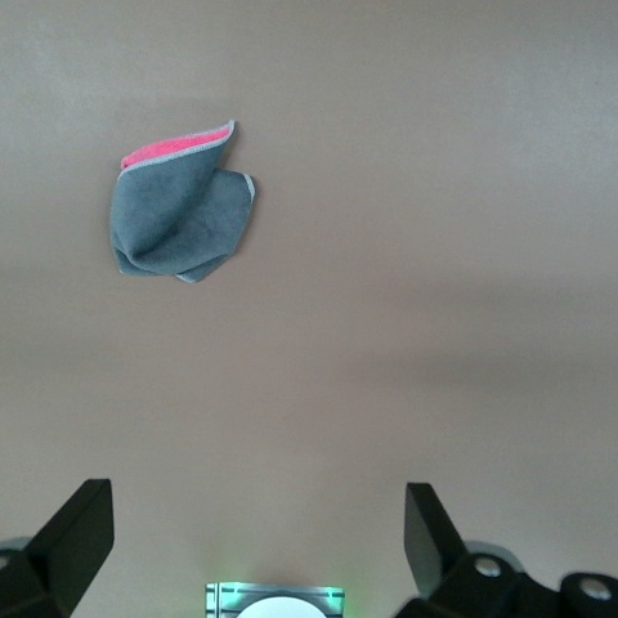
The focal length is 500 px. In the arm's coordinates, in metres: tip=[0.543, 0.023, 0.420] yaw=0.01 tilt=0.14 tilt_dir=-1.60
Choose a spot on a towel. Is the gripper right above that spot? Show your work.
Towel: pixel (180, 209)
Spot straight below the gripper: (285, 269)
Gap right in the picture: about -0.107 m
Gap up in the picture: about 0.071 m
Picture right, in the arm's axes = (cos(yaw), sin(yaw)) = (cos(0.01), sin(0.01)) = (1.000, 0.010)
Picture up, in the arm's axes = (-sin(yaw), cos(yaw)) = (-0.010, 1.000)
Move = gap right * picture right + gap up * picture up = -0.107 * (1.000, 0.010) + 0.071 * (-0.010, 1.000) = (-0.108, 0.070) m
Goal = tip + move = (0.543, 0.023) + (-0.108, 0.070) = (0.435, 0.093) m
Distance to move = sqrt((-0.108)^2 + 0.070^2) = 0.129 m
Lined up (within 0.02 m)? 0.129 >= 0.02, so no
